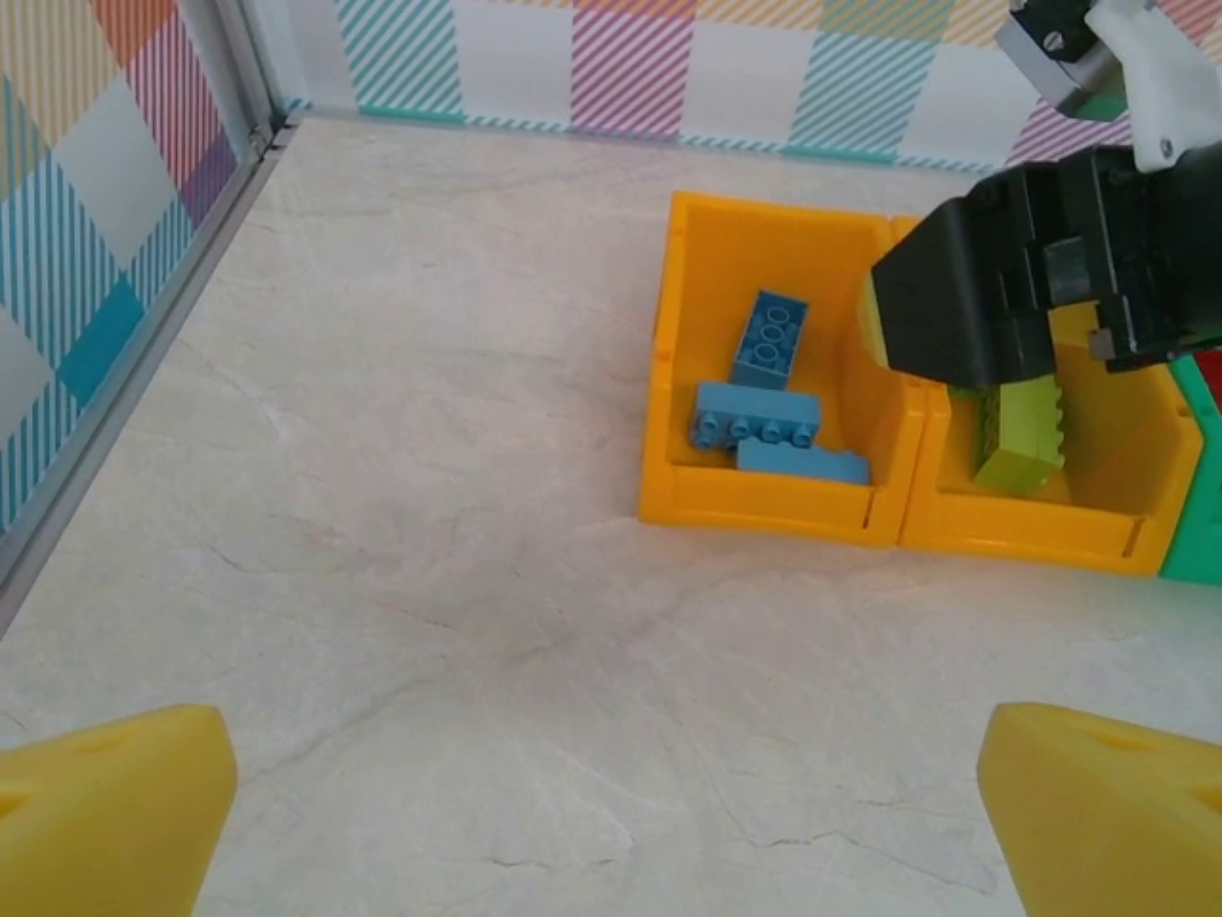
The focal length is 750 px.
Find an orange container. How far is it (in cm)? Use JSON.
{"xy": [732, 249], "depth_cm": 42.1}
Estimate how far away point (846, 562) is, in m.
0.371
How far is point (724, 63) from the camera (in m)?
0.552
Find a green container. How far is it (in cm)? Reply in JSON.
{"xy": [1194, 558], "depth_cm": 33.6}
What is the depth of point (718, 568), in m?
0.366
